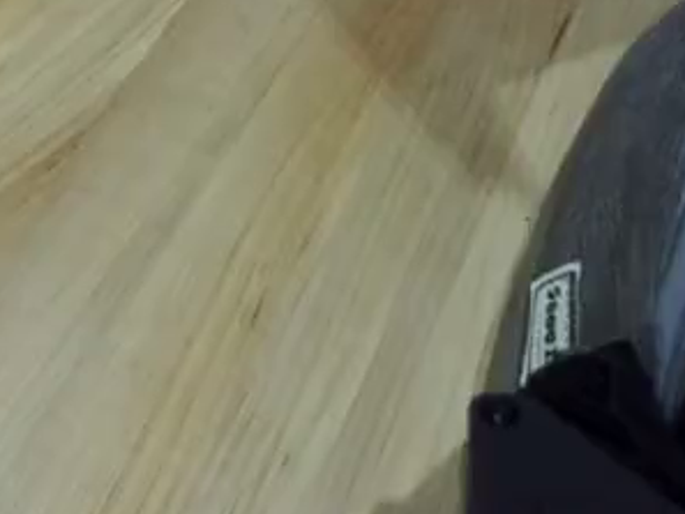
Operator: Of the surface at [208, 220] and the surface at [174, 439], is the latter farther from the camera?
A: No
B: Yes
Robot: A
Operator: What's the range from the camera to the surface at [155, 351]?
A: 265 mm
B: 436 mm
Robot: A
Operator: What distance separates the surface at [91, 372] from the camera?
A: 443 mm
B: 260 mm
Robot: B
